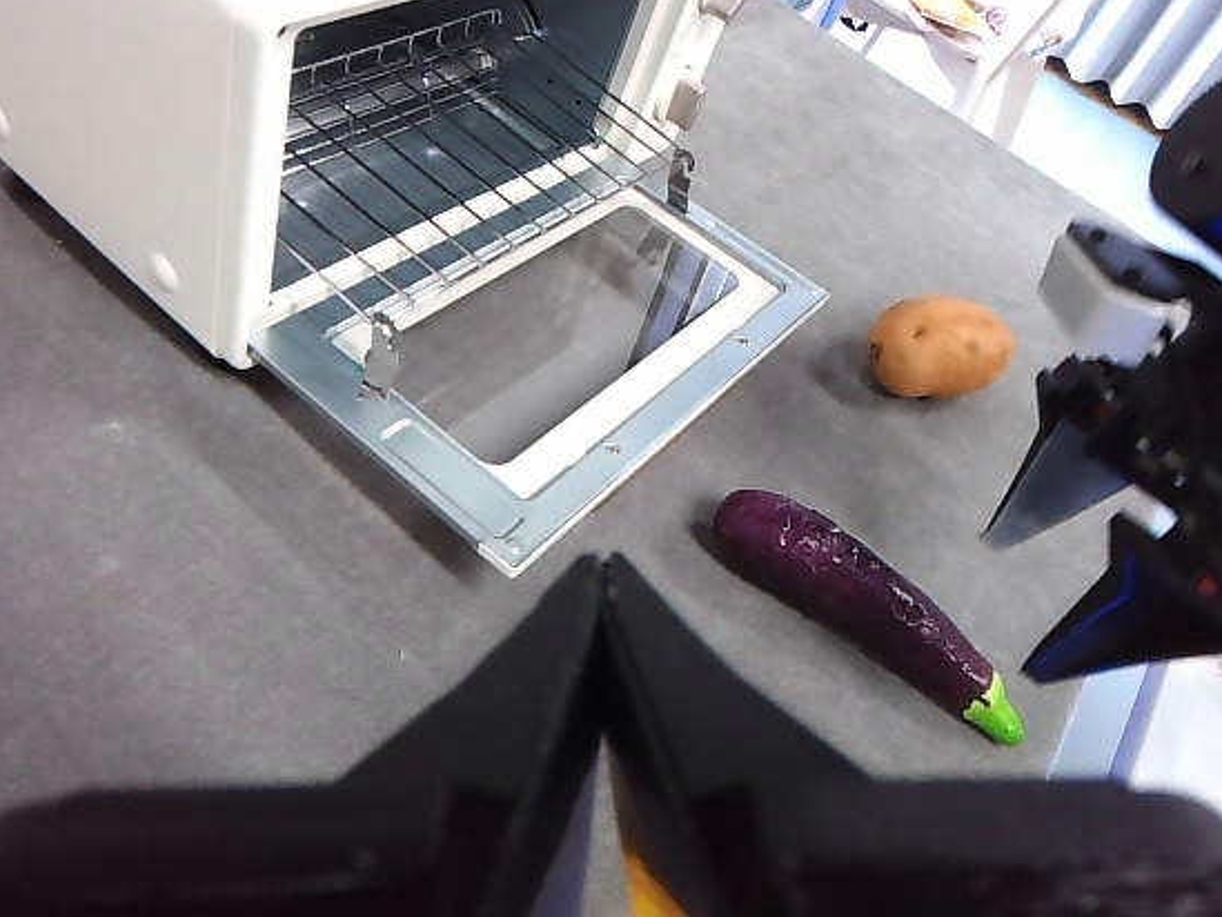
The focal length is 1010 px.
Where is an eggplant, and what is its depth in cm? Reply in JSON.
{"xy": [860, 599], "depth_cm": 47.0}
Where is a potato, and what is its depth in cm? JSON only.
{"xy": [938, 346], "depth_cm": 59.4}
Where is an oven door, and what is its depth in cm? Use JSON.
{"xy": [559, 372], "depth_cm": 55.5}
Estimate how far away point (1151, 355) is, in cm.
36.3
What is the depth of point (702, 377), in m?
0.510
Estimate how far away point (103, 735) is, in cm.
36.2
